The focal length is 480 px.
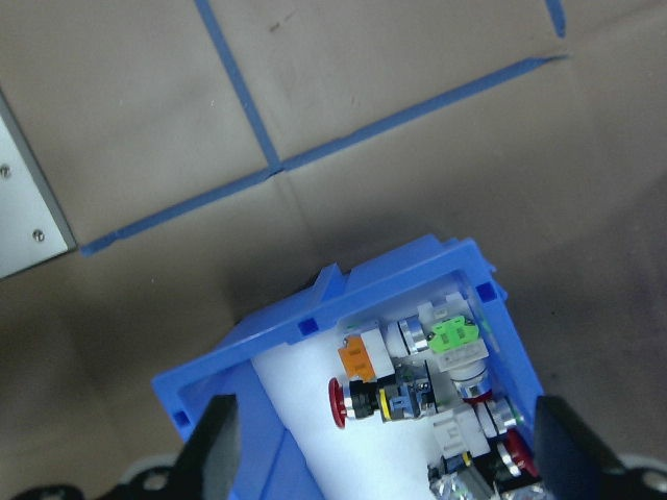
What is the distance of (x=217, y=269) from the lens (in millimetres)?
412

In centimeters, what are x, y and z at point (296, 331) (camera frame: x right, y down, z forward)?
(-2.3, 4.4, 26.3)

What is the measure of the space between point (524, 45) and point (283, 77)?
183 millimetres

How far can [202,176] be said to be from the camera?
39.9cm

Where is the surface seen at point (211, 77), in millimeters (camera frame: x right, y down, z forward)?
(-101, -138, 385)

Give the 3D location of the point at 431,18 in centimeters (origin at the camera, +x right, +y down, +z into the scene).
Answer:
(7.0, -17.4, 36.1)

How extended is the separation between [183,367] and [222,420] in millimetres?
160

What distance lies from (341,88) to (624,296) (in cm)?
27.8

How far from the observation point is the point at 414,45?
1.199 ft

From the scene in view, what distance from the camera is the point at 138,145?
0.400 meters

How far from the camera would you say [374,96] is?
0.375 metres

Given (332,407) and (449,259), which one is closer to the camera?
(449,259)

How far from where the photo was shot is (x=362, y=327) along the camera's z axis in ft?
1.167

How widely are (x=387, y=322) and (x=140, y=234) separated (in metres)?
0.223

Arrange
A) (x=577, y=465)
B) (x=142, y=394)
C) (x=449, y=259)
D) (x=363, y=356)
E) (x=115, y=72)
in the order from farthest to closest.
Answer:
(x=142, y=394)
(x=115, y=72)
(x=363, y=356)
(x=449, y=259)
(x=577, y=465)

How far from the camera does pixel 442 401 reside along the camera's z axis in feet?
1.200

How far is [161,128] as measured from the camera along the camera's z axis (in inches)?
15.58

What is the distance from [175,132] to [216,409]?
0.315m

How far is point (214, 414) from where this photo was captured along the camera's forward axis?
129 mm

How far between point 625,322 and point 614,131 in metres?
0.150

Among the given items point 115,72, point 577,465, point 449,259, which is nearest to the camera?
point 577,465

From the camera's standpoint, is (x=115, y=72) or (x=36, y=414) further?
(x=36, y=414)

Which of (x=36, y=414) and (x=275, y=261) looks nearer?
(x=275, y=261)
